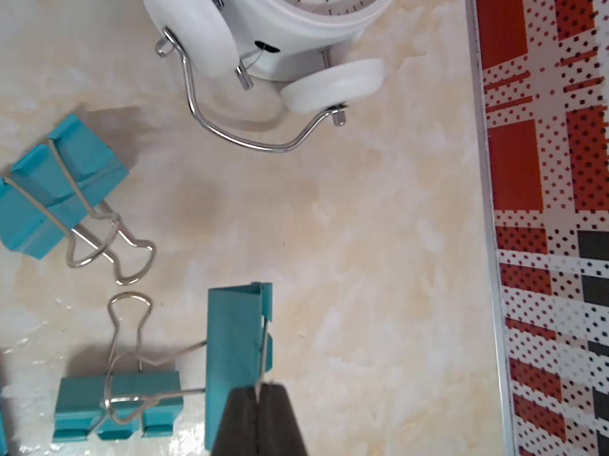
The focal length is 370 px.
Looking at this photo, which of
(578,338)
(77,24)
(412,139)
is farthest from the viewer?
(578,338)

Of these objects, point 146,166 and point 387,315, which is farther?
point 387,315

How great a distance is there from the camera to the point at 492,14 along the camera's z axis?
0.33 m

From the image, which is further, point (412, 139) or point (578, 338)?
point (578, 338)

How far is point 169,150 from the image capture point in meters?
0.17

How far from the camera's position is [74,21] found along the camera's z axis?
0.498 feet

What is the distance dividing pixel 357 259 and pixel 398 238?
3.2 centimetres

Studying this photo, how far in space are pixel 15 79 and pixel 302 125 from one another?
0.459ft

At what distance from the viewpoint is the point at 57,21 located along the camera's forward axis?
0.487 feet

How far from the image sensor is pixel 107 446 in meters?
0.17

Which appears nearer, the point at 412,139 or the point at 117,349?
the point at 117,349

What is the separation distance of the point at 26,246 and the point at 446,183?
0.782 feet

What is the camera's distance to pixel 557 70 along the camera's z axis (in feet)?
0.97

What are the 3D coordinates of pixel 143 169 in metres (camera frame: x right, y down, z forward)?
(-0.077, -0.027, 0.168)

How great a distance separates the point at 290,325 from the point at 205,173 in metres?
0.09

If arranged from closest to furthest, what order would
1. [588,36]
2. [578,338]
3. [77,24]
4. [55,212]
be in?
[55,212]
[77,24]
[588,36]
[578,338]

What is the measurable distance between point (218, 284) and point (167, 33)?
11.2 centimetres

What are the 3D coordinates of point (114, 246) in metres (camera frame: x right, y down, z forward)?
(-0.088, 0.008, 0.164)

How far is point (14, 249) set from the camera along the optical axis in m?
0.13

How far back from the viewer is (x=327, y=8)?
16.2 cm

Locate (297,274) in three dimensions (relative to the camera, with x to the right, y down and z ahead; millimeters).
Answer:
(-5, 24, 210)

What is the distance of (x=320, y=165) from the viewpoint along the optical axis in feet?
0.70

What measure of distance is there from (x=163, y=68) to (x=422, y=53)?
166 millimetres
